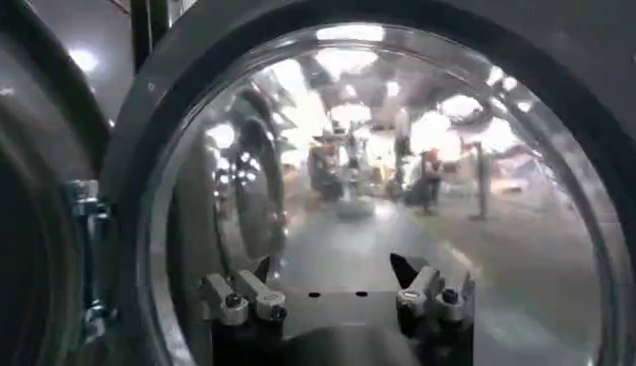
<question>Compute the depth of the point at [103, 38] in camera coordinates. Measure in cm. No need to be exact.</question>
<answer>38</answer>
